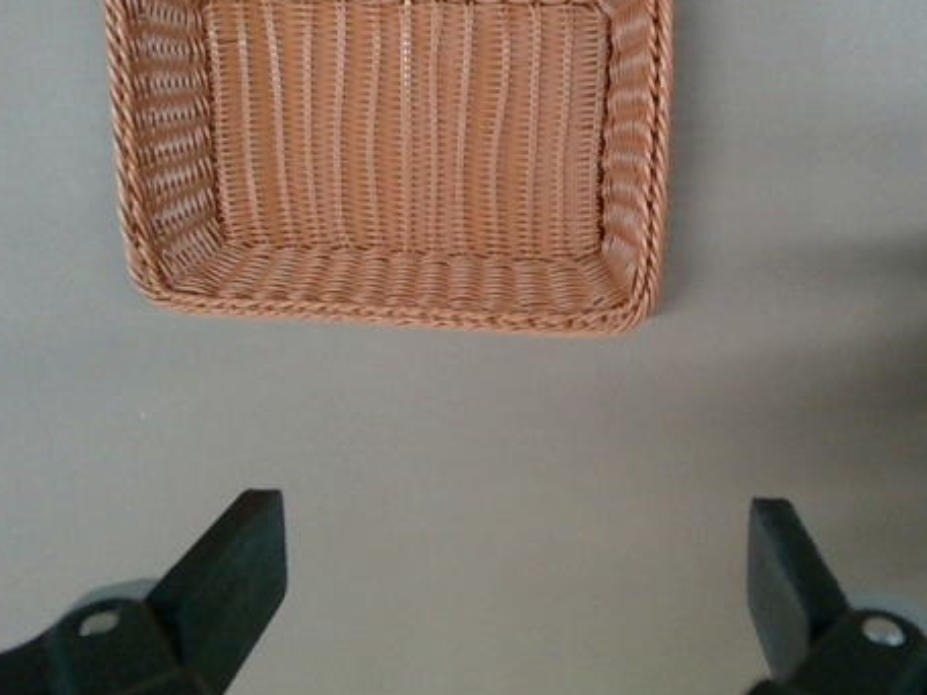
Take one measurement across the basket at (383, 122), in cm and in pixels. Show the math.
Physical size ~ 34.5 cm
Edges: (113, 116), (666, 134)
Size in the image = sqrt((666 - 113)**2 + (134 - 116)**2) = 553 px
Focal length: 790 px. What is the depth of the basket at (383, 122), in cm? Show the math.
Depth = focal length * physical size / size in the image = 790 * 34.5 / 553 = 49.3 cm
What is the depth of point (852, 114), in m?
0.527
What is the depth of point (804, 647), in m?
0.114
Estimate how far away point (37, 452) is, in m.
0.602
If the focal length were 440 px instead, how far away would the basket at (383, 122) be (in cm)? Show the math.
Depth = focal length * physical size / size in the image = 440 * 34.5 / 553 = 27.5 cm
